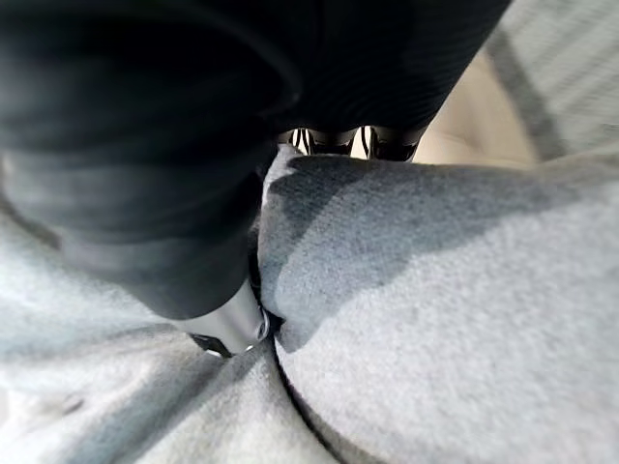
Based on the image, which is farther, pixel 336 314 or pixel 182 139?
pixel 336 314

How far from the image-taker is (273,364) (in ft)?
0.309

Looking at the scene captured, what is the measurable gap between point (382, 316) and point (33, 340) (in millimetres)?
105

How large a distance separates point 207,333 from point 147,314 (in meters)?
0.025

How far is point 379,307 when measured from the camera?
0.217 ft

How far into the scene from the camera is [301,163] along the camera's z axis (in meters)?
0.079

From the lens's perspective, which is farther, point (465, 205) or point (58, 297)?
point (58, 297)

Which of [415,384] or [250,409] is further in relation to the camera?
[250,409]

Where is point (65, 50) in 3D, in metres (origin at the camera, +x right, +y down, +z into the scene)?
(-0.027, -0.022, 0.033)

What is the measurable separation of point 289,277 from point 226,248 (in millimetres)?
20

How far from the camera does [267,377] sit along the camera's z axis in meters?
0.091

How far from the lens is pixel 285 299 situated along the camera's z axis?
7.7 centimetres

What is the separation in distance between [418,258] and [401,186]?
0.053 feet

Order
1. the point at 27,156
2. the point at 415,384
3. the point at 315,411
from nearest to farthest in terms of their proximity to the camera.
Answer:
the point at 27,156 → the point at 415,384 → the point at 315,411

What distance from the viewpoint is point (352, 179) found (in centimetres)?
7.1

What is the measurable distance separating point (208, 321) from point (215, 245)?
0.083 feet

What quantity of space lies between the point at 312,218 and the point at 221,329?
3.8 cm

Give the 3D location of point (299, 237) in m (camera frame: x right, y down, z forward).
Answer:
(0.000, -0.002, 0.073)

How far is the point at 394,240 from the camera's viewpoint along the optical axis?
64 mm

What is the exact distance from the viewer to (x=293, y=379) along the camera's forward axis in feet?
0.289

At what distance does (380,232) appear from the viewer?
6.6 centimetres

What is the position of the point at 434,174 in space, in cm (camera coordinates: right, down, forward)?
(2.8, -1.5, 6.2)

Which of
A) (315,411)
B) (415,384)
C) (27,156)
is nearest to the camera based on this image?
(27,156)
